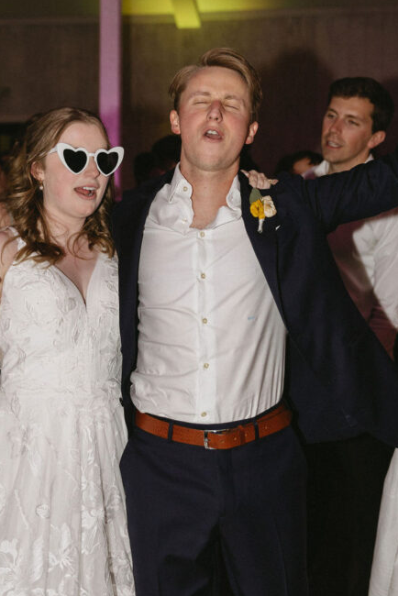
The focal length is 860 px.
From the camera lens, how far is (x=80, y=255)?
2367mm

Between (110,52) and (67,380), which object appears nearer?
(67,380)

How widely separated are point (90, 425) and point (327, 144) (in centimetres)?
146

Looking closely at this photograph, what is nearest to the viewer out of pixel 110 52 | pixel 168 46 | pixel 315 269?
pixel 315 269

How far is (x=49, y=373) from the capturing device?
2.19 metres

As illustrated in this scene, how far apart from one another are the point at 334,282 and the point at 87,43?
6.96 m

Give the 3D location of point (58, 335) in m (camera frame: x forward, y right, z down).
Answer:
(2.19, -0.36, 0.09)

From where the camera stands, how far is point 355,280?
314 centimetres

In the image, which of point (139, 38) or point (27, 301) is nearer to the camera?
point (27, 301)

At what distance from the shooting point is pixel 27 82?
8545 mm

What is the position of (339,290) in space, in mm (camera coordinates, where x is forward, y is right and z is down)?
(2117, 342, -20)

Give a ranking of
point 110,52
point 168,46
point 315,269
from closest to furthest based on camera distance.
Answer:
point 315,269
point 110,52
point 168,46

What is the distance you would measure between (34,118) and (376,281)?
1.34 metres

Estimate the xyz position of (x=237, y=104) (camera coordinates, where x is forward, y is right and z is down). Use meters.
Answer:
(2.19, 0.10, -0.50)

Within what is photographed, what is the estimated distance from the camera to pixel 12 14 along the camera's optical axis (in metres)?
8.26

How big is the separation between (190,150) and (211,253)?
269 millimetres

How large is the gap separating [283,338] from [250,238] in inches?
12.7

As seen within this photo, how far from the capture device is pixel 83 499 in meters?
2.15

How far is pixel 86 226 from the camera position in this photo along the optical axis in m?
2.45

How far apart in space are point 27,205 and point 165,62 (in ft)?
20.5

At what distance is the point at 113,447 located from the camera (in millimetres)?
2239

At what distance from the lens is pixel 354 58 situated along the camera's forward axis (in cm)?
817
